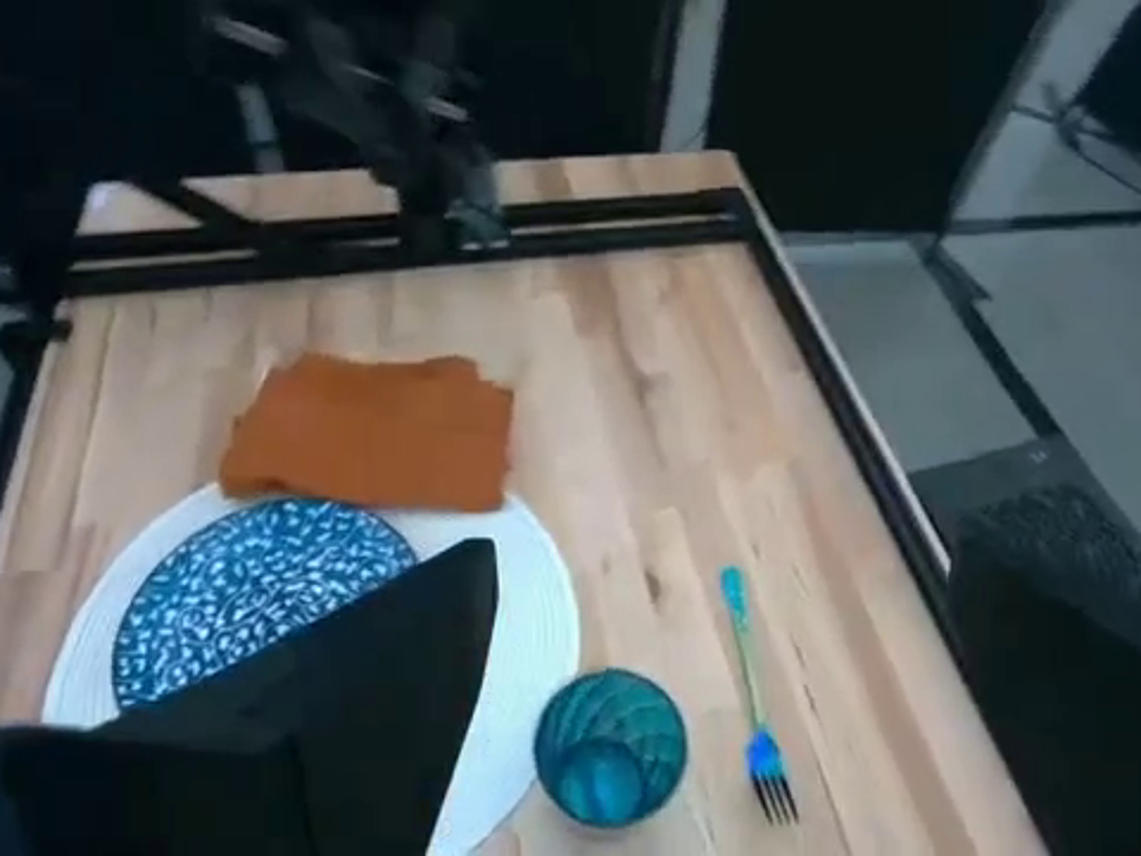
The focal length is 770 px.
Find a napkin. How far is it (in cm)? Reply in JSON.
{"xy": [376, 436], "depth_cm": 69.1}
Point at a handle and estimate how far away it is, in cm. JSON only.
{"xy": [730, 581], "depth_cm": 64.1}
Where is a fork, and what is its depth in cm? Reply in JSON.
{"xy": [764, 752], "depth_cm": 55.0}
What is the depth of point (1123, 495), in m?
1.696
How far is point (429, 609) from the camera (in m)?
0.081
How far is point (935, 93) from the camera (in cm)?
177.8
